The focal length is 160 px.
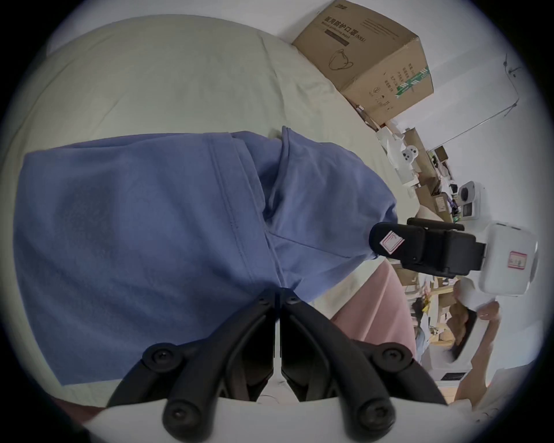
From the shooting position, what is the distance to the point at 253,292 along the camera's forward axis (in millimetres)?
105

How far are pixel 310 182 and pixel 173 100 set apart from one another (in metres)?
0.17

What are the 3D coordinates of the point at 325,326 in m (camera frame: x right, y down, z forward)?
(0.021, 0.046, 0.061)

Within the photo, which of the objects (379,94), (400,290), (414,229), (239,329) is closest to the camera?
(239,329)

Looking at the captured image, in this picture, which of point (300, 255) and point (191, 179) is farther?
point (300, 255)

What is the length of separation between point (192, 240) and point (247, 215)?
40mm

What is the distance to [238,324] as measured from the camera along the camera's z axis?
6.4 centimetres

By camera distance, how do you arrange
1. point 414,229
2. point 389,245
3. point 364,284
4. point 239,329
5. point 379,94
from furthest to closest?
point 379,94 > point 364,284 > point 389,245 > point 414,229 > point 239,329

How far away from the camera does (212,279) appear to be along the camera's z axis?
9.8cm

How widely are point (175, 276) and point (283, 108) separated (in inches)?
10.03

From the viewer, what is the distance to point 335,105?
14.75 inches

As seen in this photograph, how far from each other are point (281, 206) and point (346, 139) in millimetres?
291

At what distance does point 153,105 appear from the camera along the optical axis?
0.10 metres

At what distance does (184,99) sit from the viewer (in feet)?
0.41

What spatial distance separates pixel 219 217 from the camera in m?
0.10

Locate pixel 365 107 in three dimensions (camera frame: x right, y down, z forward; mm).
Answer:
(454, -595, 631)

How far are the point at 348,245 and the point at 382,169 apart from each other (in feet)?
1.29

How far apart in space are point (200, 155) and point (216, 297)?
0.10m

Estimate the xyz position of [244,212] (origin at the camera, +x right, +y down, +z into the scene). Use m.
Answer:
(-0.022, -0.006, 0.106)

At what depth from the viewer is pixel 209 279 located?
0.10 m

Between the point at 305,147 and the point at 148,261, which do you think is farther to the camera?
the point at 305,147

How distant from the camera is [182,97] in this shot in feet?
0.41

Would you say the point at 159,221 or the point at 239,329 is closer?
the point at 239,329
